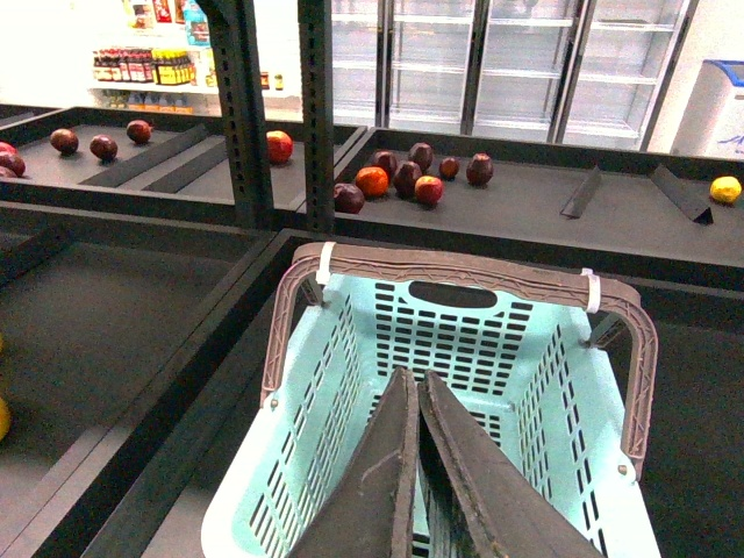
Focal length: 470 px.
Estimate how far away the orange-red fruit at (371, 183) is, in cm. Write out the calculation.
Actual size: about 8.0 cm
Edges: (370, 166), (373, 196)
Size in pixels = sqrt((373 - 370)^2 + (196 - 166)^2) = 30 px
Depth = focal length * actual size / size in pixels = 470 * 8.0 / 30 = 125.3 cm
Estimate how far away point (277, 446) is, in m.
0.37
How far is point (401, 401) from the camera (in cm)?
8.5
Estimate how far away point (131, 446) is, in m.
0.50
